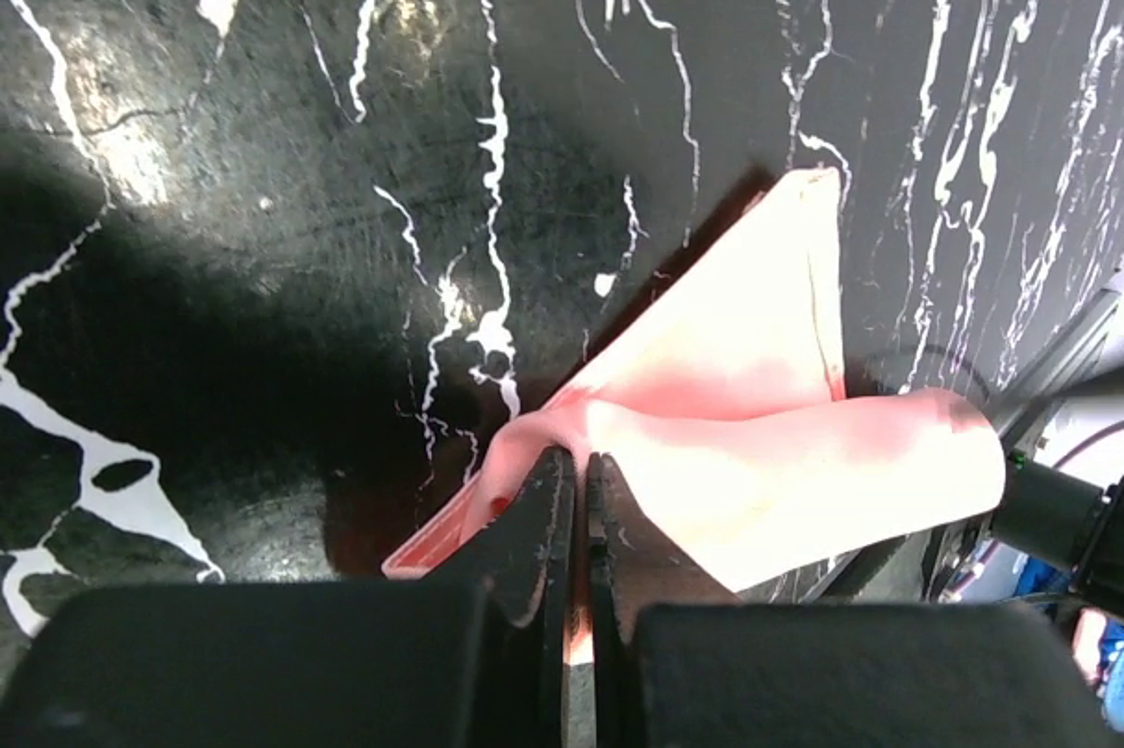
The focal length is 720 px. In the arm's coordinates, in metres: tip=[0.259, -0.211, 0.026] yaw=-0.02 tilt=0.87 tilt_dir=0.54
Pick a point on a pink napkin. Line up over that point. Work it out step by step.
Pink napkin: at (767, 473)
Spot straight below the gripper: (585, 466)
Gap right in the image ≈ 0.056 m
Gap up in the image ≈ -0.023 m
Image right, in the arm's axes = (cos(yaw), sin(yaw)) = (cos(-0.02), sin(-0.02)) = (1.000, -0.020)
Image up, in the arm's axes = (-sin(yaw), cos(yaw)) = (0.020, 1.000)
Move = gap right × image right + gap up × image up = 0.056 × (1.000, -0.020) + (-0.023) × (0.020, 1.000) = (0.056, -0.024) m
Target = tip + move = (0.259, -0.211) + (0.056, -0.024) = (0.315, -0.235) m
Distance to move = √(0.056² + (-0.024)²) = 0.061 m
Lined up already (within 0.02 m)? 0.061 ≥ 0.02, so no
